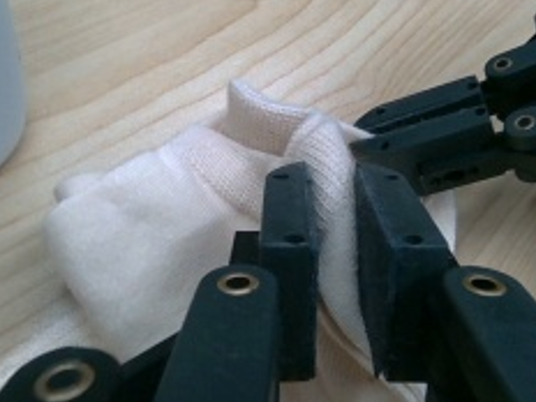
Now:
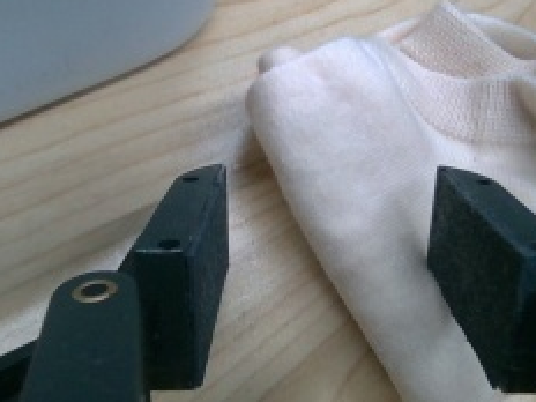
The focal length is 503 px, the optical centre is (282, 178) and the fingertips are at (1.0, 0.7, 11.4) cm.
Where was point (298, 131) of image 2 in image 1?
[94, 262]
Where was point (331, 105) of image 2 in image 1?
[127, 228]
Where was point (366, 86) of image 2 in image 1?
[162, 202]
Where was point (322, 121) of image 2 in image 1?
[118, 246]
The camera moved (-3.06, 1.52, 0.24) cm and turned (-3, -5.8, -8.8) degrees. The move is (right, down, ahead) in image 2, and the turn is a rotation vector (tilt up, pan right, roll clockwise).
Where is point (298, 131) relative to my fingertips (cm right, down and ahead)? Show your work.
Match in image 1: (94, 262)
Lens distortion: small
Corrected for the turn = (94, 262) rotated by (3, 5.8, 8.8) degrees = (143, 208)
Disparity in x = 143 - 298 = -155 px
Pixels from centre = 143 - 282 = -139 px
Depth = (focal length · move right - pixels from centre · move ahead) / disparity = (503 · (-3.06) - (-139) · 0.24) / (-155) = (-1539.18 - (-33.36)) / (-155) = -1505.82 / (-155) = 9.7 cm
Right of the camera = (x - centre x) · depth / focal length = (298 - 282) · 9.7 / 503 = 0.3 cm
Down from the camera = (y - centre y) · depth / focal length = (131 - 178) · 9.7 / 503 = -0.9 cm
Offset = (right, down, depth) - fingertips = (0.3, -0.9, 9.7) - (1.0, 0.7, 11.4) = (-0.7, -1.6, -1.7) cm
Between the fingers? no
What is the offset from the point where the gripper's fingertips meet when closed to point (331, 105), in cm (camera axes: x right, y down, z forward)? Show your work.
Match in image 1: (127, 228)
Lens distortion: small
Corrected for the turn = (127, 228) rotated by (3, 5.8, 8.8) degrees = (178, 181)
Disparity in x = 178 - 331 = -153 px
Pixels from centre = 178 - 282 = -104 px
Depth = (focal length · move right - pixels from centre · move ahead) / disparity = (503 · (-3.06) - (-104) · 0.24) / (-153) = (-1539.18 - (-24.96)) / (-153) = -1514.22 / (-153) = 9.9 cm
Right of the camera = (x - centre x) · depth / focal length = (331 - 282) · 9.9 / 503 = 1.0 cm
Down from the camera = (y - centre y) · depth / focal length = (105 - 178) · 9.9 / 503 = -1.4 cm
Offset = (right, down, depth) - fingertips = (1.0, -1.4, 9.9) - (1.0, 0.7, 11.4) = (0.0, -2.1, -1.5) cm
Between the fingers? no
